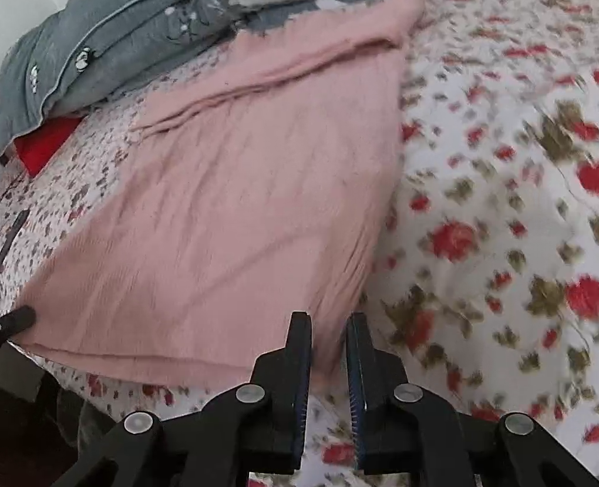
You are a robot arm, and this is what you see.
the spot at (x=252, y=351) vs the spot at (x=545, y=363) nearer = the spot at (x=545, y=363)
the spot at (x=580, y=450) camera range = 99 millimetres
the spot at (x=453, y=308) depth from viewpoint = 151 millimetres
closer one (the spot at (x=392, y=251), the spot at (x=209, y=302)) = the spot at (x=392, y=251)
sensor-to-spot at (x=215, y=417) distance = 75 millimetres
